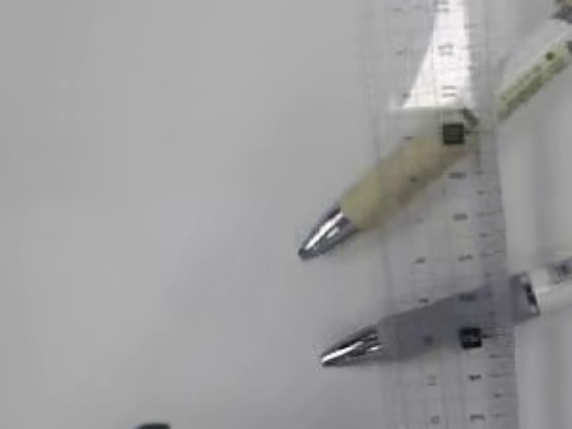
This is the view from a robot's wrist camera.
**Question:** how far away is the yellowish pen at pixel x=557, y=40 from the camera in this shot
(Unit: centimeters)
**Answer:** 21.6

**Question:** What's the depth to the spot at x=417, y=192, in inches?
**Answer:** 8.7

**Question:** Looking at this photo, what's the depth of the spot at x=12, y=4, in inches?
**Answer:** 9.8

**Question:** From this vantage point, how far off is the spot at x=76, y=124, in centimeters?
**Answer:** 24.7

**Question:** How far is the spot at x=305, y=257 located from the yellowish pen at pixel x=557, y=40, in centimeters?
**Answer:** 8.1

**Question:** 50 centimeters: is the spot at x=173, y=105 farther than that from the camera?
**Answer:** Nope.

